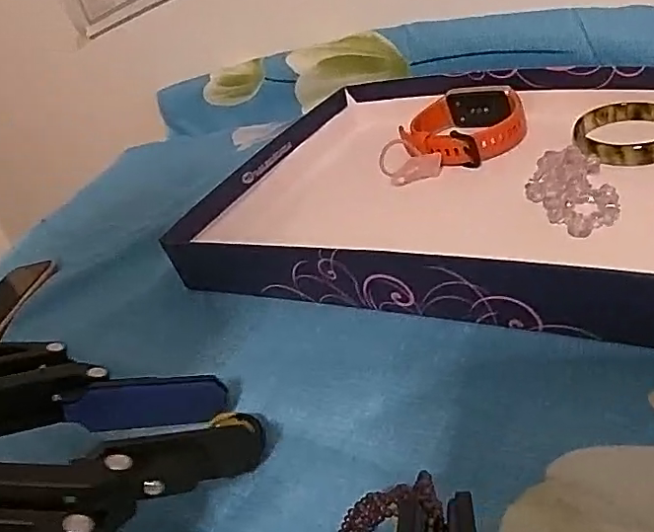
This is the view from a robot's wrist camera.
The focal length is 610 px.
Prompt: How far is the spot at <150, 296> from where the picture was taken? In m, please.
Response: 0.337 m

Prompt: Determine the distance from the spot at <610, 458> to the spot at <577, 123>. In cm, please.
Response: 20.6 cm

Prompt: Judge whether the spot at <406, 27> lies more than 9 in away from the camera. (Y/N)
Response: Y

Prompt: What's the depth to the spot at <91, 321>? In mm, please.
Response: 342 mm

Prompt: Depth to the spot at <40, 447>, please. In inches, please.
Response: 10.3 in

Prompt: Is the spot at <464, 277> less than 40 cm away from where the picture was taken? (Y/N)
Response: Y

